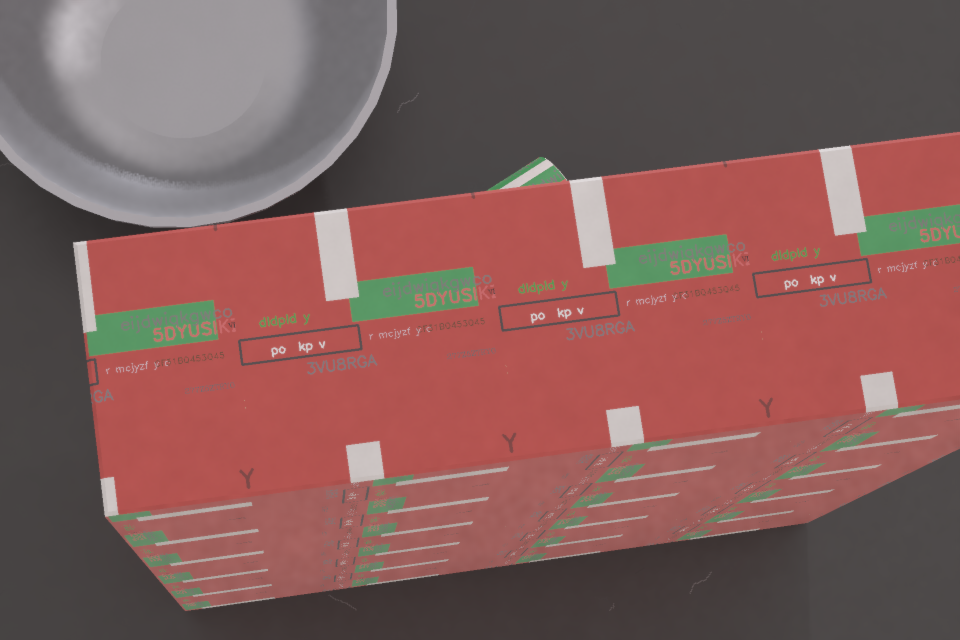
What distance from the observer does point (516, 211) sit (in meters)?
0.459

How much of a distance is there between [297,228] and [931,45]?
0.378 metres

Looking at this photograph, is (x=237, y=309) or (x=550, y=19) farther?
(x=550, y=19)

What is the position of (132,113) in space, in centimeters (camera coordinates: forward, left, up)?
(74.2, 11.5, 6.8)

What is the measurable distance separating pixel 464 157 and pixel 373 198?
3.4cm

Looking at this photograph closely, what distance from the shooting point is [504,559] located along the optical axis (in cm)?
69.9

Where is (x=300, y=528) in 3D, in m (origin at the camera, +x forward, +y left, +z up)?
(0.518, 0.042, -0.048)

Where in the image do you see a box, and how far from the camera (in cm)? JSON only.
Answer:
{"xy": [524, 369], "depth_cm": 45.3}

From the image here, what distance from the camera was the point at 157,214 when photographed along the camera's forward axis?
2.317 feet

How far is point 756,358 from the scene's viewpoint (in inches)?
17.98

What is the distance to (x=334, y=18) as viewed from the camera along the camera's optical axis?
2.423 ft

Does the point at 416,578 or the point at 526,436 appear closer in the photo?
the point at 526,436

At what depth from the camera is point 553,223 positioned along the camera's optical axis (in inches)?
18.07

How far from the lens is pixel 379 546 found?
1.943 ft

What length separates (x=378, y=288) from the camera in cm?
45.4

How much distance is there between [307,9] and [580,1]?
0.094 metres

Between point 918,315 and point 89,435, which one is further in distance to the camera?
point 89,435

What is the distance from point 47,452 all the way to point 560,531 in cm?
18.8
